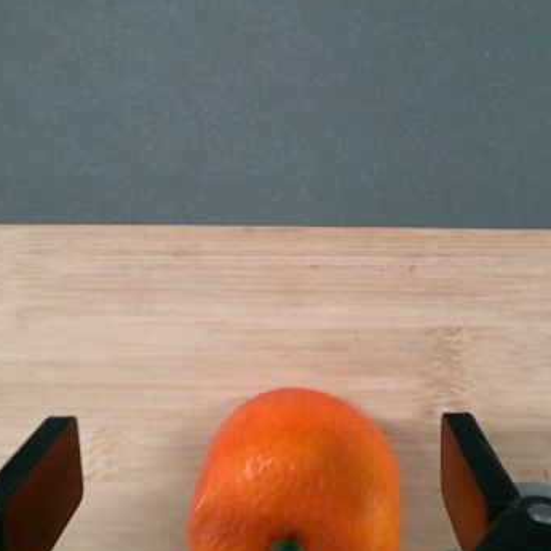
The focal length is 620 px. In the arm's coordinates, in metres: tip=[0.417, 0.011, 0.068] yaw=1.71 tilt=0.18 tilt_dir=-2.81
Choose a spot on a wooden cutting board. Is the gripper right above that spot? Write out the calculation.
Wooden cutting board: pixel (186, 310)
Going straight down, the gripper lands at: (264, 451)
Gap right in the image ~ -0.033 m
Gap up in the image ~ 0.036 m
Image right, in the arm's axes = (cos(yaw), sin(yaw)) = (cos(1.71), sin(1.71)) = (-0.139, 0.990)
Image up, in the arm's axes = (-sin(yaw), cos(yaw)) = (-0.990, -0.139)
Move = gap right * image right + gap up * image up = -0.033 * (-0.139, 0.990) + 0.036 * (-0.990, -0.139) = (-0.031, -0.038) m
Target = tip + move = (0.417, 0.011) + (-0.031, -0.038) = (0.386, -0.027) m
Length of the move = sqrt((-0.031)**2 + (-0.038)**2) = 0.049 m
Lined up (within 0.02 m)? 0.049 >= 0.02, so no
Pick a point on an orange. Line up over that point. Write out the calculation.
Orange: pixel (297, 502)
Going straight down, the gripper lands at: (264, 451)
Gap right in the image ~ 0.010 m
Gap up in the image ~ -0.011 m
Image right, in the arm's axes = (cos(yaw), sin(yaw)) = (cos(1.71), sin(1.71)) = (-0.139, 0.990)
Image up, in the arm's axes = (-sin(yaw), cos(yaw)) = (-0.990, -0.139)
Move = gap right * image right + gap up * image up = 0.010 * (-0.139, 0.990) + (-0.011) * (-0.990, -0.139) = (0.009, 0.011) m
Target = tip + move = (0.417, 0.011) + (0.009, 0.011) = (0.426, 0.022) m
Length of the move = sqrt(0.009**2 + 0.011**2) = 0.014 m
Lined up to begin with (within 0.02 m)? 0.014 < 0.02, so yes
